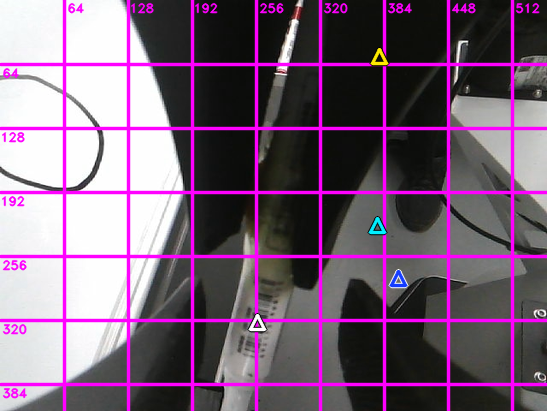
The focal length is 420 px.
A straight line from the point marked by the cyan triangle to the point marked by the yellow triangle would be 118.0 cm long.
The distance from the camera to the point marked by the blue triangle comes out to 111.6 cm.
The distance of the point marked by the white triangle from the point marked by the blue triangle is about 108.3 cm.
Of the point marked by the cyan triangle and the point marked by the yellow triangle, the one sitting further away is the point marked by the cyan triangle.
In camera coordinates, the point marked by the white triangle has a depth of 10.6 cm.
